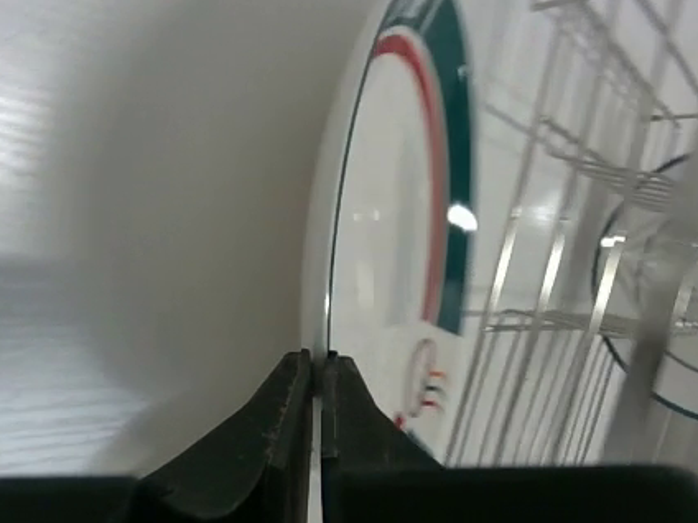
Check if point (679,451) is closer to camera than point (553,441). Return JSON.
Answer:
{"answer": false}
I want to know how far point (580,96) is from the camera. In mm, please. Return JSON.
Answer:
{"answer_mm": 411}
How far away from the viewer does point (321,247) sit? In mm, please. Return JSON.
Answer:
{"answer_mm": 163}
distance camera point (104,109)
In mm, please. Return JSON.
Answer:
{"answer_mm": 167}
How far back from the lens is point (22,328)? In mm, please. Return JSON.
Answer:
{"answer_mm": 163}
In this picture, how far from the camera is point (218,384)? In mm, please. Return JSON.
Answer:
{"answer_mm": 222}
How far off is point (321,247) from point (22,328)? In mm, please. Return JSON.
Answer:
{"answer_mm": 79}
